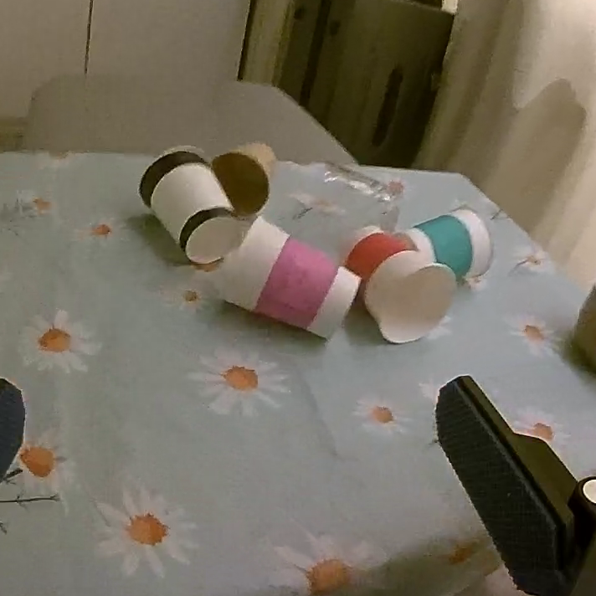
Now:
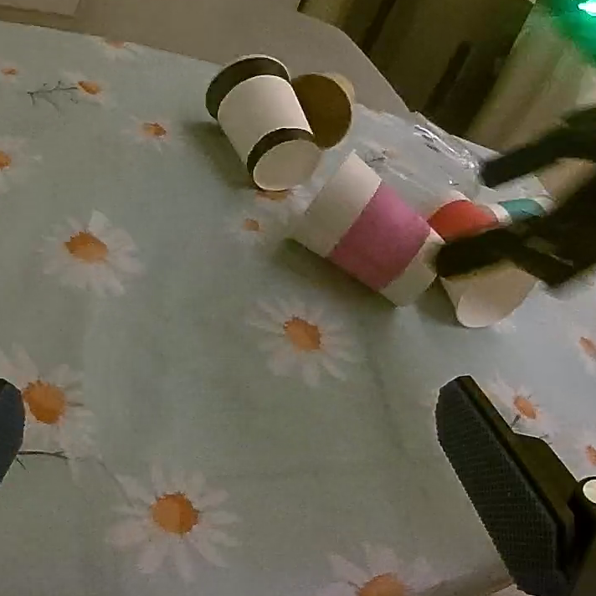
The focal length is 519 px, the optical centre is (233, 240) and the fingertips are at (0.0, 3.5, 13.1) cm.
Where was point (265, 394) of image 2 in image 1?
[212, 429]
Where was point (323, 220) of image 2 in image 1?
[243, 282]
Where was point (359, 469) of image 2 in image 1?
[299, 477]
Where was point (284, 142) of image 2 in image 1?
[206, 221]
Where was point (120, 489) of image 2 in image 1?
[101, 515]
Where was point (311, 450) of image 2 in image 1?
[255, 467]
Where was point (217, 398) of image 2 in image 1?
[171, 438]
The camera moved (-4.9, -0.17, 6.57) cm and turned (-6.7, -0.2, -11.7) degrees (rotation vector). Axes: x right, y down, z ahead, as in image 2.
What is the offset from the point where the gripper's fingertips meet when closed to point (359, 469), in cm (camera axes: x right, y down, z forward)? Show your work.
In image 1: (299, 477)
Lens distortion: too large to triangulate
Estimated depth ≈ 23.6 cm
Right of the camera ≈ 6.3 cm
Down from the camera ≈ 11.5 cm
From the fingertips = (right, down, depth) - fingertips = (6.3, 11.5, 23.6) - (0.0, 3.5, 13.1) = (6.3, 8.0, 10.5) cm
Between the fingers? no
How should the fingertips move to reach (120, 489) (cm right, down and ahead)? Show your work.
In image 1: (101, 515)
Lens distortion: too large to triangulate
Estimated depth ≈ 19.3 cm
Right of the camera ≈ -4.7 cm
Down from the camera ≈ 10.3 cm
From the fingertips = (right, down, depth) - fingertips = (-4.7, 10.3, 19.3) - (0.0, 3.5, 13.1) = (-4.7, 6.8, 6.2) cm
Between the fingers? no
